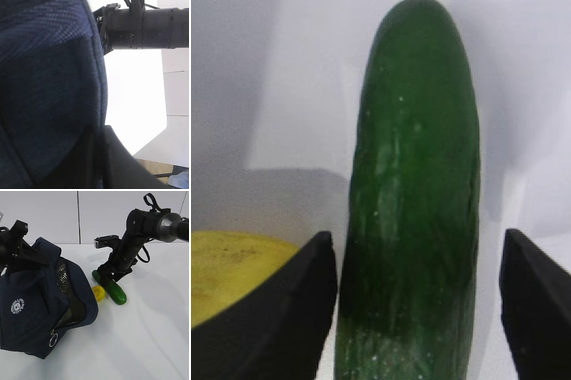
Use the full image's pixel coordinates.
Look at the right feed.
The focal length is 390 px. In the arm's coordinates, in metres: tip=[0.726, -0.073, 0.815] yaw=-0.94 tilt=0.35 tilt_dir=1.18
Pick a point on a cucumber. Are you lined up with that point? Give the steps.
Cucumber: at (411, 198)
Where the gripper would land: (415, 257)
Gap right in the image ≈ 0.002 m
Gap up in the image ≈ 0.022 m
Image right, in the arm's axes = (cos(yaw), sin(yaw)) = (cos(-0.94), sin(-0.94)) = (0.590, -0.808)
Image up, in the arm's axes = (-sin(yaw), cos(yaw)) = (0.808, 0.590)
Move = gap right × image right + gap up × image up = 0.002 × (0.590, -0.808) + 0.022 × (0.808, 0.590) = (0.019, 0.011) m
Target = tip + move = (0.726, -0.073) + (0.019, 0.011) = (0.745, -0.062) m
Distance to move = √(0.019² + 0.011²) = 0.022 m
Lined up (within 0.02 m)? 0.022 ≥ 0.02, so no
